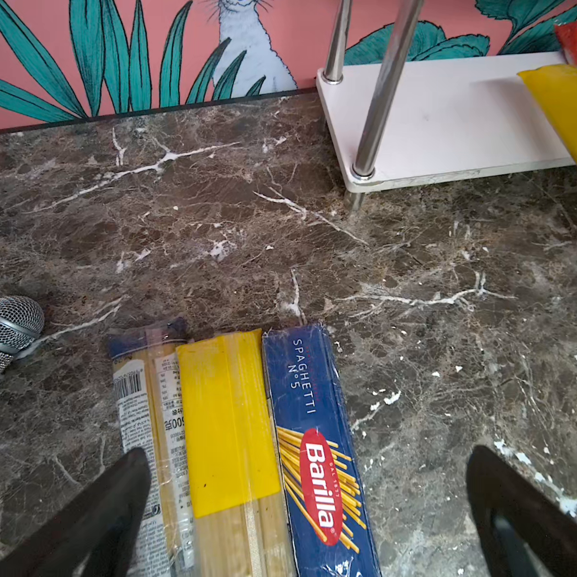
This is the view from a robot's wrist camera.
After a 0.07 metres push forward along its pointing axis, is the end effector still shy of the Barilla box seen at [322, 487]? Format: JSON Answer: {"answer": true}
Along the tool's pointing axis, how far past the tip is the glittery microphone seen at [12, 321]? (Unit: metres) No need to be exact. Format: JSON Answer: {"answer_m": 0.20}
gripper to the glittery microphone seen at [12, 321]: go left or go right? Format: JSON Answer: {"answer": "left"}
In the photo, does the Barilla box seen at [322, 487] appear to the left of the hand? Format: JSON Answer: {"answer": false}
